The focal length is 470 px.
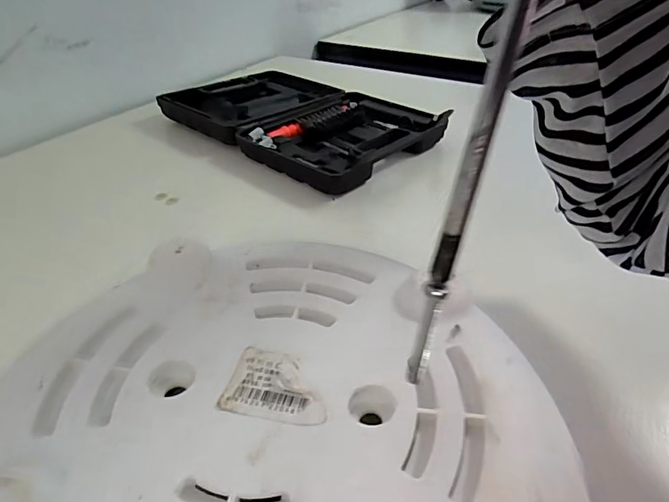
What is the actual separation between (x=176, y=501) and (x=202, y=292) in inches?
3.13

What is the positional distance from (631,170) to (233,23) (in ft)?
3.656

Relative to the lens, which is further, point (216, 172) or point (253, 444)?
point (216, 172)

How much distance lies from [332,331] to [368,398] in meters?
0.027

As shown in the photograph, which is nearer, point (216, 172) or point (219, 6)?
point (216, 172)

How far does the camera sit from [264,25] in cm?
113.8

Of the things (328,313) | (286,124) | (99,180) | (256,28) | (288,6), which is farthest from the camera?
(256,28)

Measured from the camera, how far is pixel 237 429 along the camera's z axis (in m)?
0.136

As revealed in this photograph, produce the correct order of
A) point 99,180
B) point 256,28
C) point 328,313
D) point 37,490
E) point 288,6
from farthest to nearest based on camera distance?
point 256,28 > point 288,6 > point 99,180 > point 328,313 > point 37,490

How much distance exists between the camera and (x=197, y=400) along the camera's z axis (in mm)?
145

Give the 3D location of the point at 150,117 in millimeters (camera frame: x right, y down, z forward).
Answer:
(-259, -189, 671)

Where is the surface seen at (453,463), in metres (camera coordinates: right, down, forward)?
(0.033, 0.058, 0.128)

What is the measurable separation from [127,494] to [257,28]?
1.205m

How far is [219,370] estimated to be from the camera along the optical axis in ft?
0.510

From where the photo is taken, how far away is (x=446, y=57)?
3.183ft

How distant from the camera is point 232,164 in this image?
21.69 inches

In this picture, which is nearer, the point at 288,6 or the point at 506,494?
the point at 506,494

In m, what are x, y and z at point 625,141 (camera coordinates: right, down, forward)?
(0.148, -0.055, 0.232)

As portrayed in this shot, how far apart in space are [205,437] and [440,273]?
0.270ft

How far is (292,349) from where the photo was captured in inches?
6.34

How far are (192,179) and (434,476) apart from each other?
463mm

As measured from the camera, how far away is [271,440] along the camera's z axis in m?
0.133

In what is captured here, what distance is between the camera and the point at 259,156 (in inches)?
21.08
